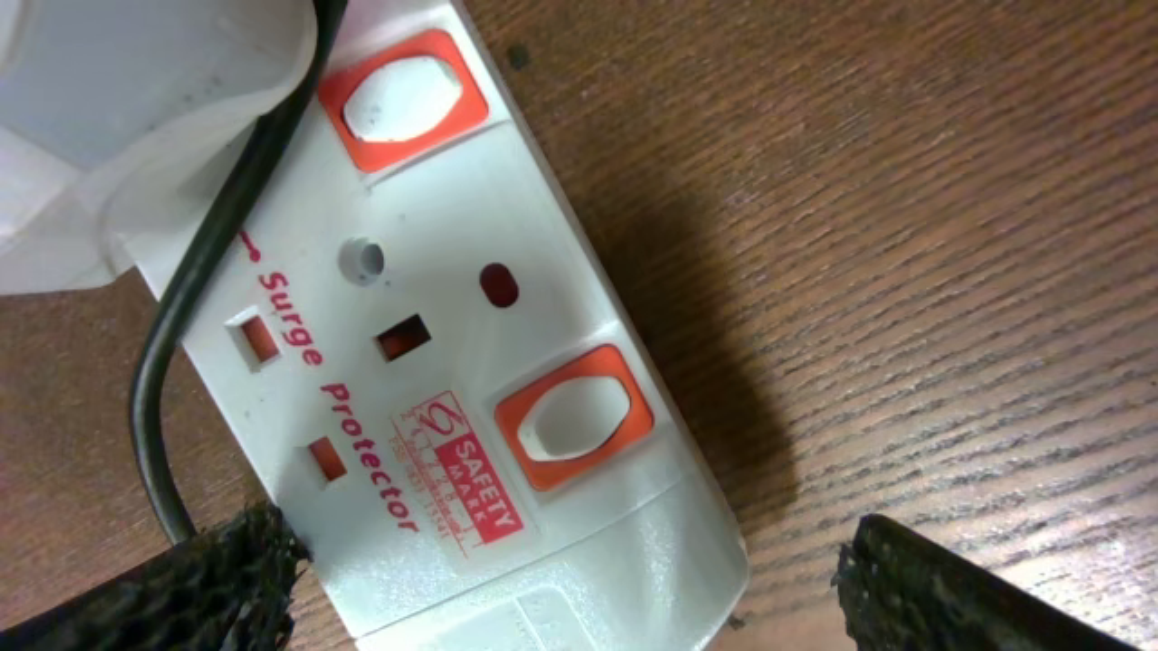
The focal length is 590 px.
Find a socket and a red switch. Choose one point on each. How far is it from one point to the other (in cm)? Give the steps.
Socket: at (453, 326), depth ≈ 8.8 cm
Red switch: at (570, 416), depth ≈ 8.9 cm
Offset across the image ≈ 2.2 cm
Depth offset = 8.9 − 8.8 = 0.1 cm
Total distance = √(offset across the image² + depth offset²) = √(2.2² + 0.1²) = 2.2 cm
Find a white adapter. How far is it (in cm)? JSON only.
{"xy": [109, 125], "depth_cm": 6.5}
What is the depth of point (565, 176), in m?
0.11
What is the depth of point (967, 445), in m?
0.11
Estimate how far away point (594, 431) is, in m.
0.09
